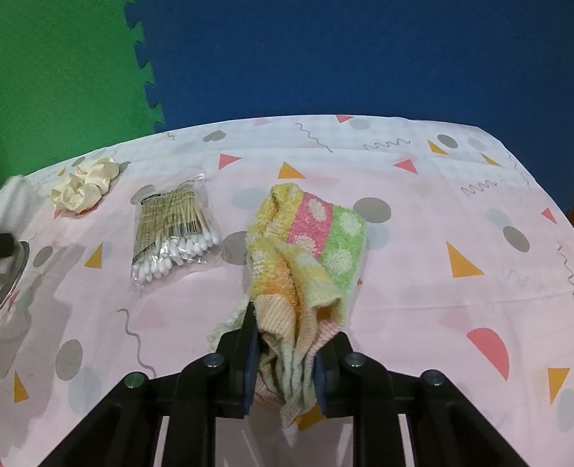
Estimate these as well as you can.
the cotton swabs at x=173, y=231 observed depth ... 0.169m
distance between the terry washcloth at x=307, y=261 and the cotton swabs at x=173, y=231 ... 0.110m
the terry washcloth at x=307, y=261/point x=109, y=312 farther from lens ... point x=109, y=312
